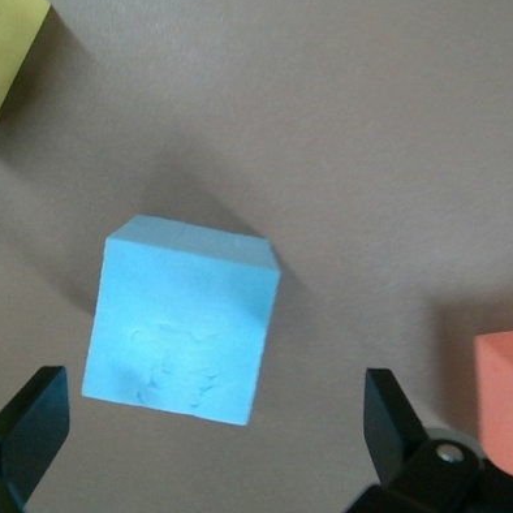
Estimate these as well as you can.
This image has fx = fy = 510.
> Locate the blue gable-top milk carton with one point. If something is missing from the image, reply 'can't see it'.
can't see it
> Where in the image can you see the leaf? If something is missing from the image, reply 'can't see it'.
can't see it
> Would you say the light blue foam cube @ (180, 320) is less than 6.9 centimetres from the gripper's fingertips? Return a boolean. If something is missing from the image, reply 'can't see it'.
True
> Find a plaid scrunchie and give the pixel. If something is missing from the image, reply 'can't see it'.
can't see it
